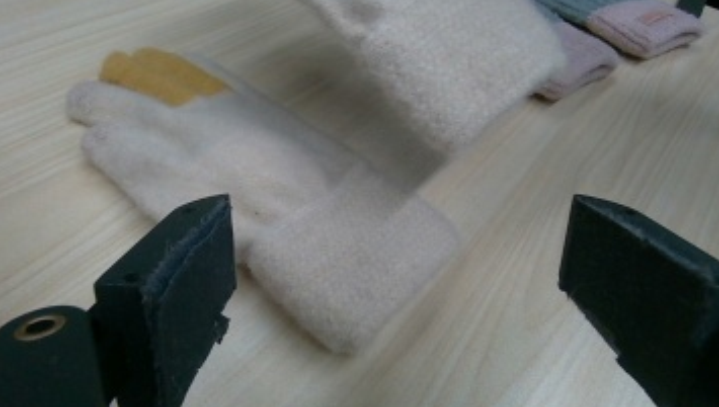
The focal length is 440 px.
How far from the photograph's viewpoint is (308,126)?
0.220 m

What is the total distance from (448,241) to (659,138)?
0.561ft

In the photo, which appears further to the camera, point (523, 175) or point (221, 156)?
point (523, 175)

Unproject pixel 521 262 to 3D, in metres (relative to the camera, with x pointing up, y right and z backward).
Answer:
(-0.025, 0.070, -0.189)

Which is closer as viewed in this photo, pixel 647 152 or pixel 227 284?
pixel 227 284

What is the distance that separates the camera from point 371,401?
0.482 feet

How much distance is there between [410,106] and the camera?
0.502 feet

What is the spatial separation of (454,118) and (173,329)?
114mm

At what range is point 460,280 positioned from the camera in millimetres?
180

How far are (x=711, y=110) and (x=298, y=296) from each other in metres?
0.295

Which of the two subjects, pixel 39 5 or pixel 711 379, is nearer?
pixel 711 379

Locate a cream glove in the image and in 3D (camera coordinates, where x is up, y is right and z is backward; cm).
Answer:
[266, 201], at (0.1, -3.6, -17.1)

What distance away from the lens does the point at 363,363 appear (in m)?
0.155

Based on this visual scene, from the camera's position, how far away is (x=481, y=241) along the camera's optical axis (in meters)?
0.193

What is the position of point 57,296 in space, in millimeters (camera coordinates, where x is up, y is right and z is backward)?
(-33, -108, -158)

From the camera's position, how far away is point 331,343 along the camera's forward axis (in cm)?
14.2

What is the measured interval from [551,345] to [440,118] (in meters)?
0.095

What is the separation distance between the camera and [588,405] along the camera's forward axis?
0.503 feet
